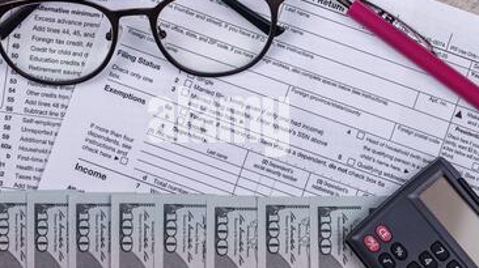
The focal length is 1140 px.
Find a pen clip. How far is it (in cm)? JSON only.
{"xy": [401, 25], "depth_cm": 53.3}
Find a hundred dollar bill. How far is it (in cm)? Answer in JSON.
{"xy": [47, 255], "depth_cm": 54.4}
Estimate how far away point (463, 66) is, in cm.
53.6
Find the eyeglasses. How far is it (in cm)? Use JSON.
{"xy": [176, 25], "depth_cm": 53.8}
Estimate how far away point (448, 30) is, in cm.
53.5
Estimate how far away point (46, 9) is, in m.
0.535
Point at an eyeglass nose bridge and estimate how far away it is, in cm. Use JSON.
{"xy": [134, 13], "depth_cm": 52.6}
